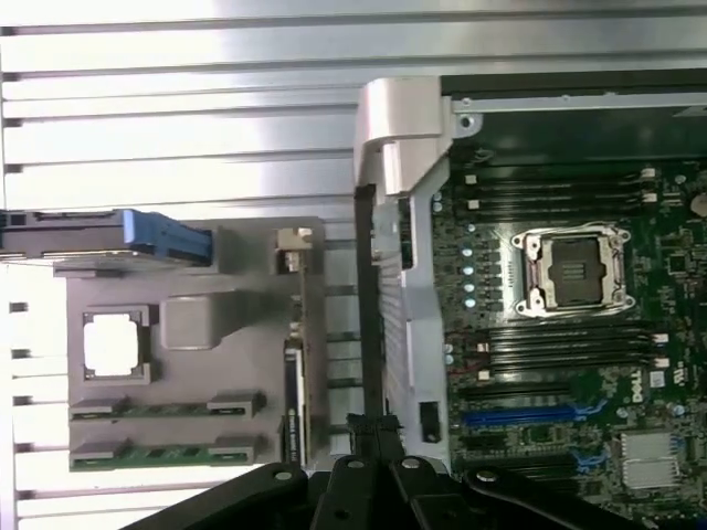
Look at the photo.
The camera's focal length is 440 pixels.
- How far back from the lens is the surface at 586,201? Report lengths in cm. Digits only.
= 36.1
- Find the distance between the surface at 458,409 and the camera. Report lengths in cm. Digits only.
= 35.7
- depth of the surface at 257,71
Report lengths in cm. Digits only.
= 38.0
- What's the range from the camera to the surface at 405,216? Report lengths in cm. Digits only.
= 22.5
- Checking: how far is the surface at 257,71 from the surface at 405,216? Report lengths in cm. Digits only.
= 24.0
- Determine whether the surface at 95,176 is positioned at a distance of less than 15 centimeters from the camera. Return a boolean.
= False
